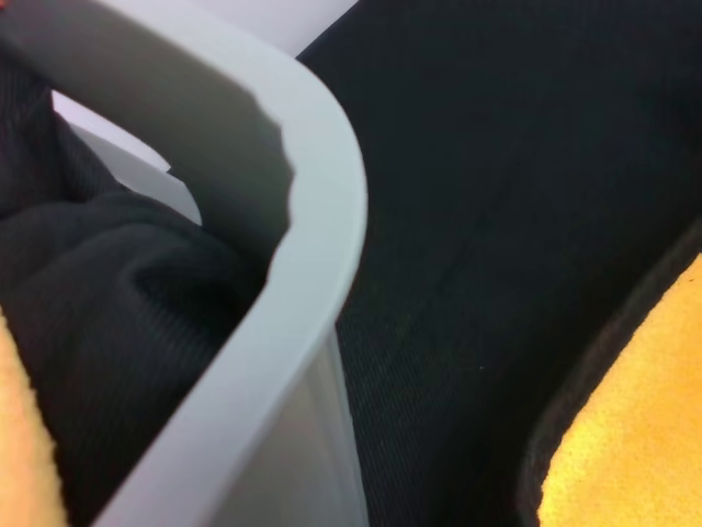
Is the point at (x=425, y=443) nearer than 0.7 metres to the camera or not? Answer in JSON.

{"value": true}

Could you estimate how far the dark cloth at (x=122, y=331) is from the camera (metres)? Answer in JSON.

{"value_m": 0.11}

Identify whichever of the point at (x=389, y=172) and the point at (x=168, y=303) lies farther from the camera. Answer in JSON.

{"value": "point at (x=389, y=172)"}

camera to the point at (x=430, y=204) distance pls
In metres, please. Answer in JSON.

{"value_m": 0.39}

